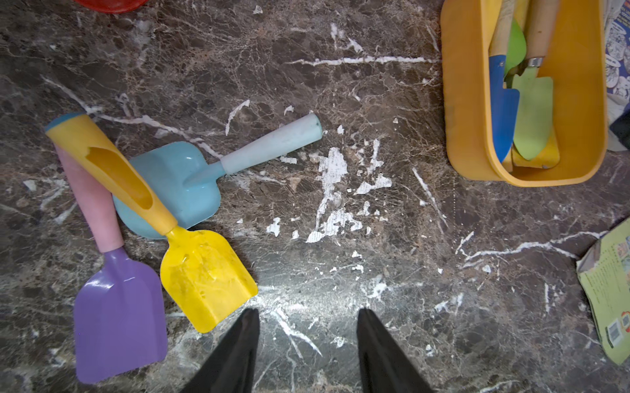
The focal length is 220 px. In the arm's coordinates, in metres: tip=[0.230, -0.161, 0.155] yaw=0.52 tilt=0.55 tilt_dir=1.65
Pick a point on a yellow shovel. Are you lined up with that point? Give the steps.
Yellow shovel: at (204, 275)
Going straight down, the gripper lands at: (273, 249)
Gap right in the image: about -0.068 m
Gap up in the image: about -0.022 m
Image right, in the arm's axes = (cos(yaw), sin(yaw)) = (cos(0.52), sin(0.52)) = (0.868, 0.497)
Image up, in the arm's axes = (-sin(yaw), cos(yaw)) = (-0.497, 0.868)
Move = gap right * image right + gap up * image up = -0.068 * (0.868, 0.497) + (-0.022) * (-0.497, 0.868) = (-0.048, -0.053) m
Target = tip + move = (0.230, -0.161) + (-0.048, -0.053) = (0.182, -0.214) m
Distance to move = sqrt((-0.048)^2 + (-0.053)^2) = 0.072 m
Lined up (within 0.02 m)? 0.072 >= 0.02, so no
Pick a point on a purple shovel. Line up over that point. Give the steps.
Purple shovel: at (119, 313)
Going straight down, the gripper lands at: (273, 249)
Gap right in the image: about -0.136 m
Gap up in the image: about -0.044 m
Image right, in the arm's axes = (cos(yaw), sin(yaw)) = (cos(0.52), sin(0.52)) = (0.868, 0.497)
Image up, in the arm's axes = (-sin(yaw), cos(yaw)) = (-0.497, 0.868)
Move = gap right * image right + gap up * image up = -0.136 * (0.868, 0.497) + (-0.044) * (-0.497, 0.868) = (-0.096, -0.106) m
Target = tip + move = (0.230, -0.161) + (-0.096, -0.106) = (0.134, -0.267) m
Distance to move = sqrt((-0.096)^2 + (-0.106)^2) = 0.143 m
Lined up before the move (within 0.02 m)? 0.143 >= 0.02, so no
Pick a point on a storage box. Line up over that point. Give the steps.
Storage box: at (467, 102)
Going straight down, the gripper lands at: (273, 249)
Gap right in the image: about 0.197 m
Gap up in the image: about 0.145 m
Image right, in the arm's axes = (cos(yaw), sin(yaw)) = (cos(0.52), sin(0.52)) = (0.868, 0.497)
Image up, in the arm's axes = (-sin(yaw), cos(yaw)) = (-0.497, 0.868)
Move = gap right * image right + gap up * image up = 0.197 * (0.868, 0.497) + 0.145 * (-0.497, 0.868) = (0.099, 0.224) m
Target = tip + move = (0.230, -0.161) + (0.099, 0.224) = (0.329, 0.063) m
Distance to move = sqrt(0.099^2 + 0.224^2) = 0.245 m
Lined up before the move (within 0.02 m)? 0.245 >= 0.02, so no
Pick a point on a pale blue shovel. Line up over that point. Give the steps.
Pale blue shovel: at (171, 183)
Going straight down, the gripper lands at: (273, 249)
Gap right in the image: about -0.096 m
Gap up in the image: about 0.064 m
Image right, in the arm's axes = (cos(yaw), sin(yaw)) = (cos(0.52), sin(0.52)) = (0.868, 0.497)
Image up, in the arm's axes = (-sin(yaw), cos(yaw)) = (-0.497, 0.868)
Move = gap right * image right + gap up * image up = -0.096 * (0.868, 0.497) + 0.064 * (-0.497, 0.868) = (-0.115, 0.008) m
Target = tip + move = (0.230, -0.161) + (-0.115, 0.008) = (0.115, -0.153) m
Distance to move = sqrt((-0.115)^2 + 0.008^2) = 0.115 m
Lined up before the move (within 0.02 m)? 0.115 >= 0.02, so no
